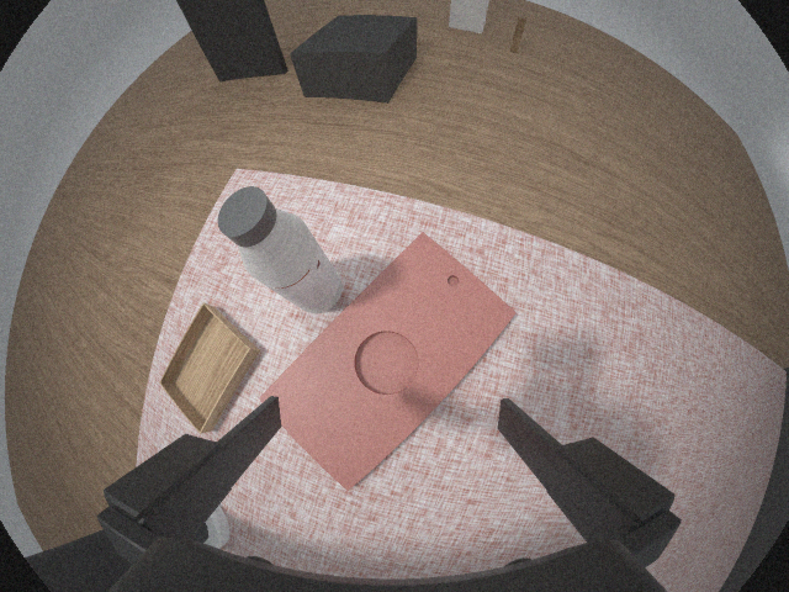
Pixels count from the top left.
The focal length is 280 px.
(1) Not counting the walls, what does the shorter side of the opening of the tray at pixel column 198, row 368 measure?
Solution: 7.4 cm
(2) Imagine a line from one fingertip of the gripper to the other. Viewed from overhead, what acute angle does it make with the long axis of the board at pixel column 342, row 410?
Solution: 47 deg
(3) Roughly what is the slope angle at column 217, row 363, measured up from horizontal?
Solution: 0 deg
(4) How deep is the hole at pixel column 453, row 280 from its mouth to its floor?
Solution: 0.5 cm
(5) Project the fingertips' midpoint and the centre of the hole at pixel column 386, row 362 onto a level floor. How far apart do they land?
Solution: 2.9 cm
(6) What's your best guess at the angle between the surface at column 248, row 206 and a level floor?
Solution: 0 deg
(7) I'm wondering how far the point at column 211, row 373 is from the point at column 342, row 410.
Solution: 14.7 cm
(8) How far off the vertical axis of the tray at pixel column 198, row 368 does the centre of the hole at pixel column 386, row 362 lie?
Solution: 18.5 cm
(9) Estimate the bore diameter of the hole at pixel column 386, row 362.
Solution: 5.3 cm
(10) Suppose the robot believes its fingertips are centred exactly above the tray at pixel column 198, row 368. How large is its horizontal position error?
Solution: 19.2 cm
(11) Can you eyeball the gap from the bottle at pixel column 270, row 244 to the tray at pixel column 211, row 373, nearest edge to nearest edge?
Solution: 5.8 cm
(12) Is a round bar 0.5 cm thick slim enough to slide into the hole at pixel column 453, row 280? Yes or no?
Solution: yes
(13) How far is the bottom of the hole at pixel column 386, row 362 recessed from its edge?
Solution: 0.8 cm
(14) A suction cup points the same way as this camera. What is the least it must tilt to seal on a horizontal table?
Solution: 15 deg
